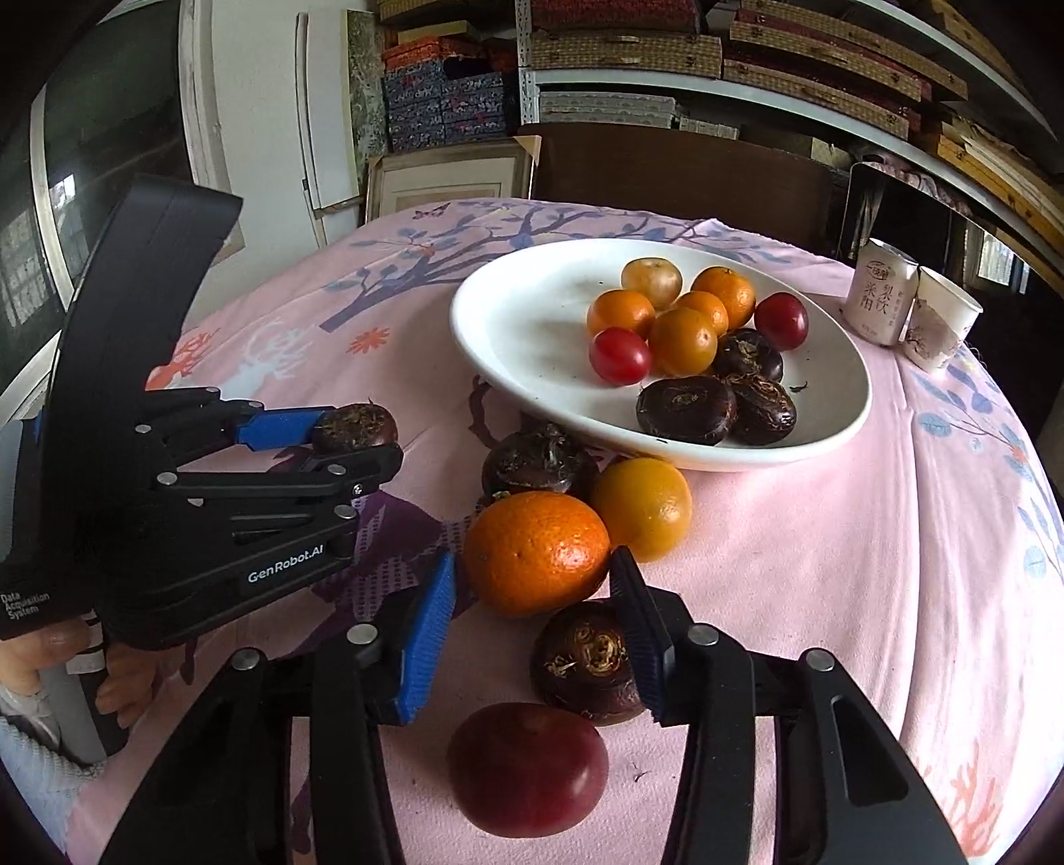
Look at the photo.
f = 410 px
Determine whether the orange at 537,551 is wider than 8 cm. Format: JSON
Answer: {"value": false}
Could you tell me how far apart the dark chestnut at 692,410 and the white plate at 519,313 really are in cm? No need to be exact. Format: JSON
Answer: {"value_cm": 15}
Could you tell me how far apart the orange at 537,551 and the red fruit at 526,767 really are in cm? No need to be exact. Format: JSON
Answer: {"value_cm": 6}
